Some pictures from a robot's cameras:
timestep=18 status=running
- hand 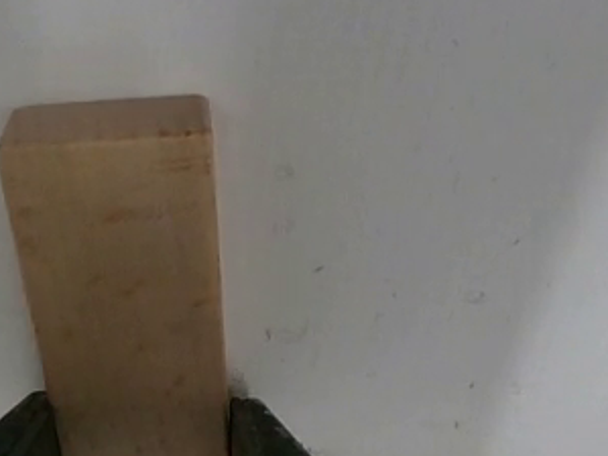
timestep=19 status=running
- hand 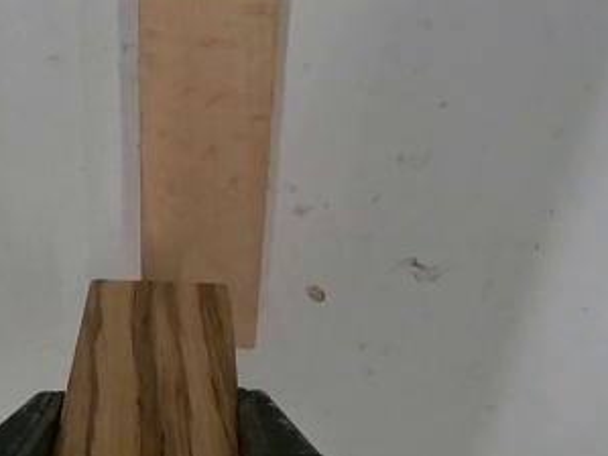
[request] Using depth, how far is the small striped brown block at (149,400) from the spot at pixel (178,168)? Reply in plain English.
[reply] Somewhere around 7.1 cm.
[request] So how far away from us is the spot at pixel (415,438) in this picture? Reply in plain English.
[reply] About 23.8 cm from the camera.
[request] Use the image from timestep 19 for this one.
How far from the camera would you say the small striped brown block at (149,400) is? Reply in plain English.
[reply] It's about 13.0 cm away.
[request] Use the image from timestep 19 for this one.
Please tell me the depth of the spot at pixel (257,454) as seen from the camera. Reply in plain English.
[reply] About 10.6 cm.
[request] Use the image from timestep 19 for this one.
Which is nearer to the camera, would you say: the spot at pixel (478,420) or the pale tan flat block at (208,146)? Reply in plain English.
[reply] Looks like the pale tan flat block at (208,146).
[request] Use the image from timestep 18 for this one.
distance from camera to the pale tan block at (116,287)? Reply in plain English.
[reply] Looks like 11.5 cm.
